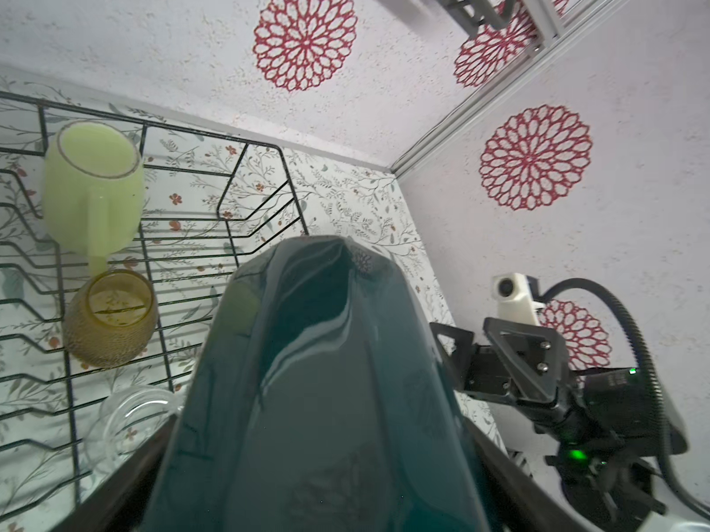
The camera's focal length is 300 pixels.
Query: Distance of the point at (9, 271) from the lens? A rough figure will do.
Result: About 25 cm
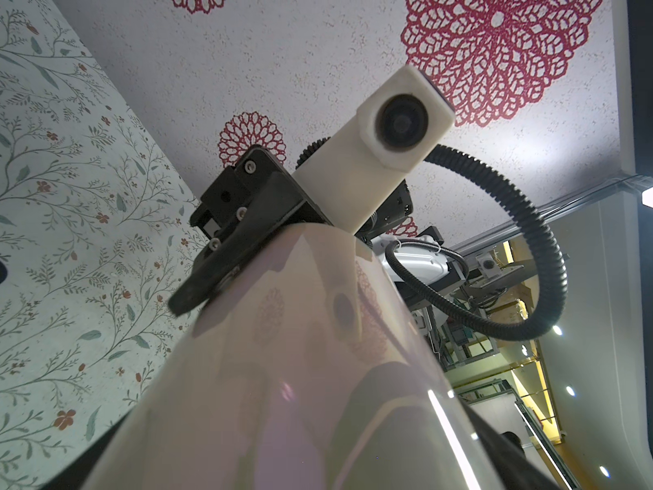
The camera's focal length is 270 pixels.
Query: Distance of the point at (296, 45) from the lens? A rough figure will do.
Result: About 58 cm
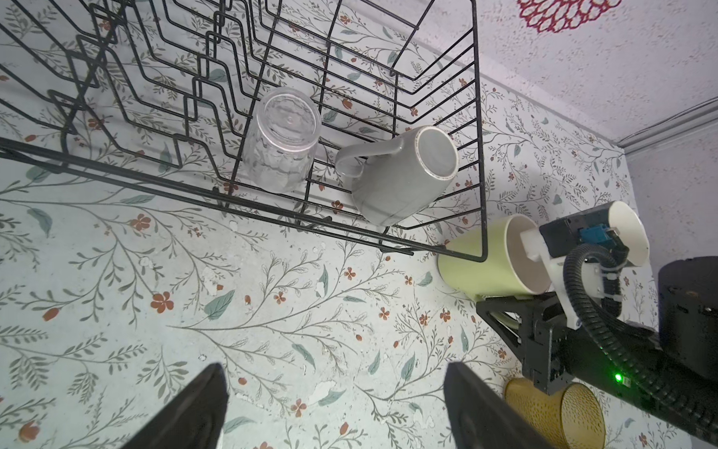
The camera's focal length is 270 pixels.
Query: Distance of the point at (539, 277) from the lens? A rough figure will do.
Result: About 31 cm
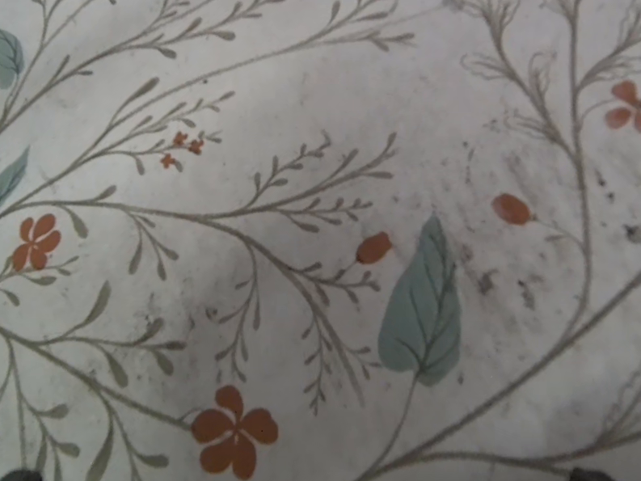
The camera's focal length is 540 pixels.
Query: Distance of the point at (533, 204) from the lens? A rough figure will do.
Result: About 12 cm
